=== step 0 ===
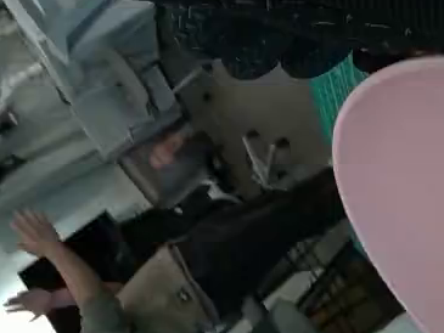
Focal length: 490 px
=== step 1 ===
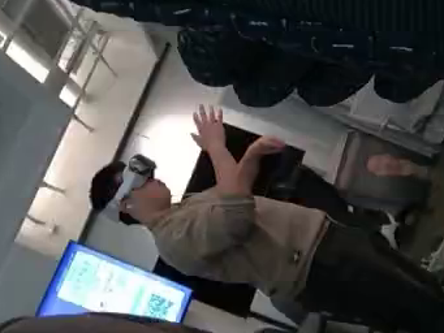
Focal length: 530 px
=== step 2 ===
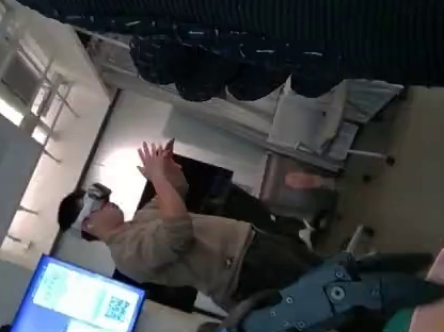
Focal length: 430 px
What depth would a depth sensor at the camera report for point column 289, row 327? roughly 27.9 centimeters
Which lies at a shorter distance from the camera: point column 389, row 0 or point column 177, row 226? point column 389, row 0
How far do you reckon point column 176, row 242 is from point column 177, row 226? roughly 4.9 centimeters
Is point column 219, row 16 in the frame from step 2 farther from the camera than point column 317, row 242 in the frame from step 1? no
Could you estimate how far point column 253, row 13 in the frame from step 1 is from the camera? roughly 8.4 centimeters
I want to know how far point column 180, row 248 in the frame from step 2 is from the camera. roughly 127.9 centimeters
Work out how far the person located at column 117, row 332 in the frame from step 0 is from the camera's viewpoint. roughly 128.9 centimeters
